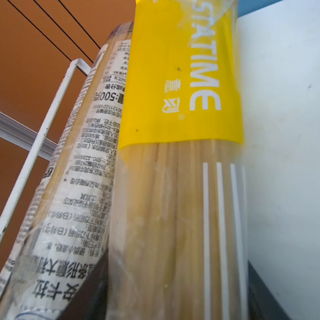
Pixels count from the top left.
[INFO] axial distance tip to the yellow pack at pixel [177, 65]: 5 cm
